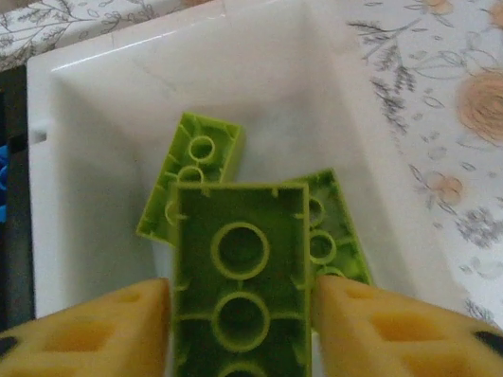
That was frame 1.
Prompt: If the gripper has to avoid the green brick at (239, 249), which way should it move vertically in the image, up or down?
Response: down

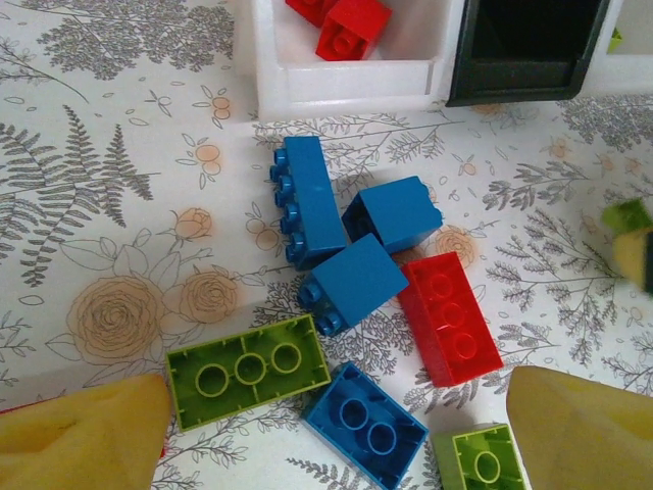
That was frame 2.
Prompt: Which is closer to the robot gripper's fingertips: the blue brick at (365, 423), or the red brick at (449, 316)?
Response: the blue brick

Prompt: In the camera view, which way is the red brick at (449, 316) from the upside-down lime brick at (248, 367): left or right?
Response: right

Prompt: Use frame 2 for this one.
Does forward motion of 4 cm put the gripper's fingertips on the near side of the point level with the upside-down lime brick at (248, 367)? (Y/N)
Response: Y

